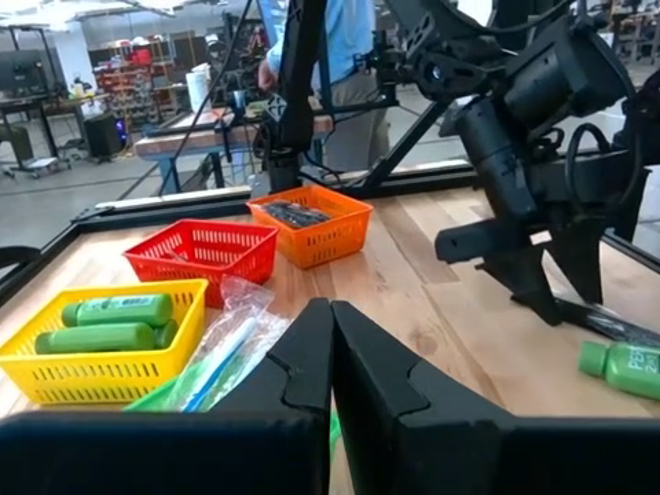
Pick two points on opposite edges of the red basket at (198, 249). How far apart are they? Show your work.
Physical size: about 16.3 cm
Edge pixels: (125, 256), (272, 269)
Apparent size = sqrt((272 - 125)^2 + (269 - 256)^2) = 148 px
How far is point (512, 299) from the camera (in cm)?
42.0
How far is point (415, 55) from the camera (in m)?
0.42
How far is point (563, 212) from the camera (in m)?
0.34
